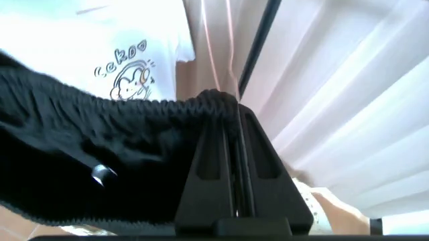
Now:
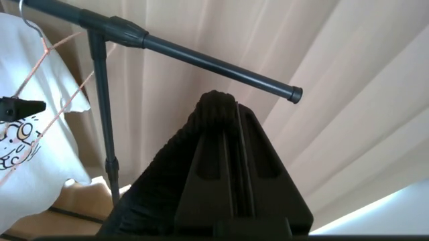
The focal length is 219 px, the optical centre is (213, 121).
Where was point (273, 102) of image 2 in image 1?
[413, 59]
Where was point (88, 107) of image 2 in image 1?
[192, 57]
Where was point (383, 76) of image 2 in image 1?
out of view
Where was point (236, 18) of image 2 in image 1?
out of view
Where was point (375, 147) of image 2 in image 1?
out of view
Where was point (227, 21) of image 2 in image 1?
out of view
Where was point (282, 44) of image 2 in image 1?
out of view
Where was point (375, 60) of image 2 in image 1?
out of view
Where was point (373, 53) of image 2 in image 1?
out of view
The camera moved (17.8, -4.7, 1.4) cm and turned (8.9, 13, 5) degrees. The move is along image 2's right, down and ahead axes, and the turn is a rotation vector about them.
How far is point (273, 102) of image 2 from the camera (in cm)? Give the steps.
Match in image 1: (413, 59)
Lens distortion: small
Without the rotation = (413, 59) rotated by (-8.9, -13, -5) degrees = (329, 89)
Disparity in x = 329 − 273 = 56 px
Pixels from centre = 329 − 213 = 116 px
Depth = (focal length × move right − pixels from centre × move ahead) / disparity = (219 × 17.8 − 116 × 1.4) / 56 = (3898.2 − 162.4) / 56 = 3735.8 / 56 = 66.7 cm
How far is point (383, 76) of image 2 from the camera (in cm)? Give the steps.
Match in image 1: out of view, so can't triangulate
Estimated depth ≈ 53.2 cm
